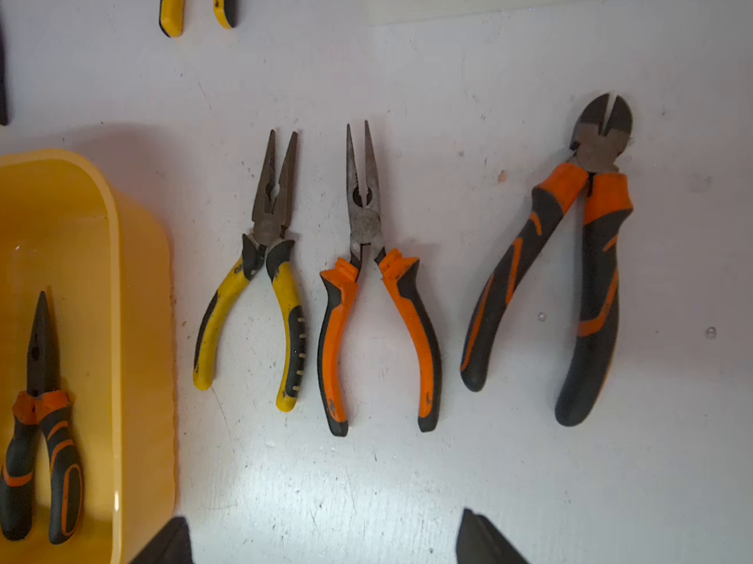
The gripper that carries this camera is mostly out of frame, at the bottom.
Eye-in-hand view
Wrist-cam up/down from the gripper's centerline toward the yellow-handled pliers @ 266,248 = Up
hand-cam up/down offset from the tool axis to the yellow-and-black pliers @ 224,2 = Up: 15 cm
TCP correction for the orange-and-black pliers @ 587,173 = Right: 13 cm, up: 6 cm
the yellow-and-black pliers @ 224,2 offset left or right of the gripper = Left: 8 cm
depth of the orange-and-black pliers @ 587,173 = 20 cm
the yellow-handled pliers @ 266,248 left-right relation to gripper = Left
